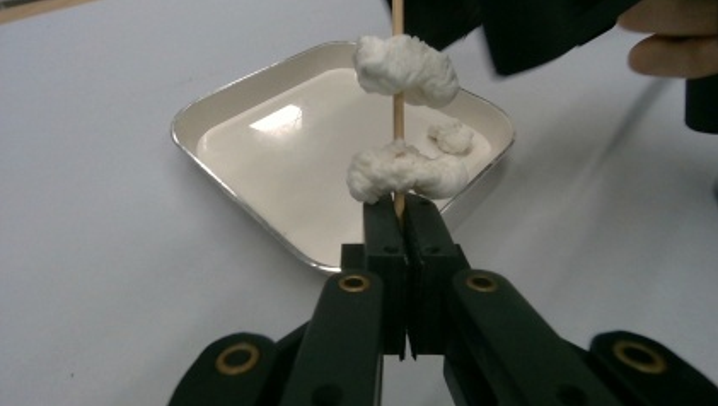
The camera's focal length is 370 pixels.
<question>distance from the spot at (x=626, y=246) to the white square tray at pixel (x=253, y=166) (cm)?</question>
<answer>19.5</answer>
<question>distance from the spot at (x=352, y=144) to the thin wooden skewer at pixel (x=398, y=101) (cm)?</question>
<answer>11.9</answer>
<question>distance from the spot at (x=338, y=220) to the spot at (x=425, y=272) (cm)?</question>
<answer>10.7</answer>
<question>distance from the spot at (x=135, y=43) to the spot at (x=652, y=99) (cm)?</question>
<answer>39.5</answer>
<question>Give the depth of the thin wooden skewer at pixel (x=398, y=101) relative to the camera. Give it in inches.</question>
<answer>4.0</answer>
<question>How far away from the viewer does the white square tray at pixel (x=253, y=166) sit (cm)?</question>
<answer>20.4</answer>
